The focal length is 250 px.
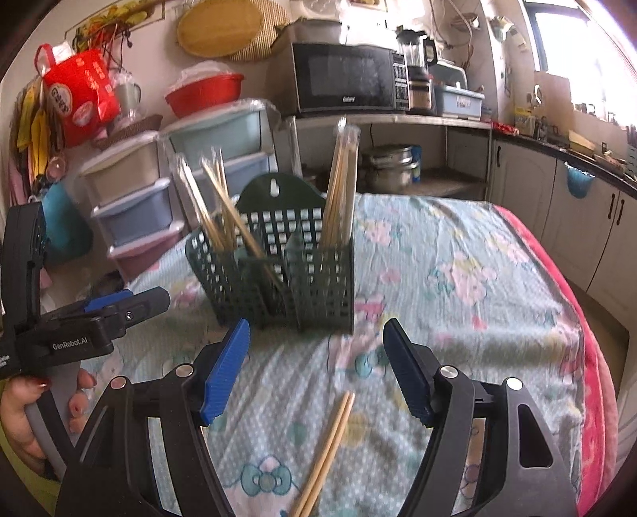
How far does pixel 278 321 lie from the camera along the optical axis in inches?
10.79

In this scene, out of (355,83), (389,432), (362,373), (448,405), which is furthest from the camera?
(355,83)

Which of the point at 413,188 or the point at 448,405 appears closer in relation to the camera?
the point at 448,405

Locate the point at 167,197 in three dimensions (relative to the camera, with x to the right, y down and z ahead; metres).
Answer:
(-0.506, -0.219, 0.698)

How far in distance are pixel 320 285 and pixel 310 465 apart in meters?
0.165

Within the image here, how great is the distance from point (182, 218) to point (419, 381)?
0.887m

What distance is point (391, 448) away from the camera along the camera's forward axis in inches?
5.78

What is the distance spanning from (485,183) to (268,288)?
4.808 ft

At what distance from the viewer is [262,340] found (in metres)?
0.262

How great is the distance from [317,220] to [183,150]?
62.4 centimetres

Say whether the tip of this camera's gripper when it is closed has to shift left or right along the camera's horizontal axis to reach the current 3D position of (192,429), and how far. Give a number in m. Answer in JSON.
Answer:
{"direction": "left", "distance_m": 0.034}

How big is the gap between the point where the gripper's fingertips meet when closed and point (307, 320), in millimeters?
138

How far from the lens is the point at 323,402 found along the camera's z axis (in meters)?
0.194

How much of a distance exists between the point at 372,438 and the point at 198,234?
0.890ft

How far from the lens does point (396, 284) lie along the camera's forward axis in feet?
1.036

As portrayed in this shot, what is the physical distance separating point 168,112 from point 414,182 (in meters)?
1.214

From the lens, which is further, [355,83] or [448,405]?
[355,83]

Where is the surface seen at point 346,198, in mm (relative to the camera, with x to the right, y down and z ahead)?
(30, -64, 239)

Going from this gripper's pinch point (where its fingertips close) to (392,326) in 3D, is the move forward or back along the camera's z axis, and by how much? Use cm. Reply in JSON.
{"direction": "back", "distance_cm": 2.7}

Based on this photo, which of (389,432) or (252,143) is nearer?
(389,432)

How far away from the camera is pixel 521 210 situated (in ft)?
3.308

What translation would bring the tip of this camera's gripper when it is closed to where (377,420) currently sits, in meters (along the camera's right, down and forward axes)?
(0.051, 0.099, 0.042)

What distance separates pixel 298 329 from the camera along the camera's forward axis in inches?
10.58

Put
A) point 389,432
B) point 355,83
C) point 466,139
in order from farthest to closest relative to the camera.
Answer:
point 466,139 → point 355,83 → point 389,432

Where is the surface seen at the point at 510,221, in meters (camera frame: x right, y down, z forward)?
(0.444, -0.091, 0.425)

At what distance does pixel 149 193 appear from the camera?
2.063 feet

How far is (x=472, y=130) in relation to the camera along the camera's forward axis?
1.104 m
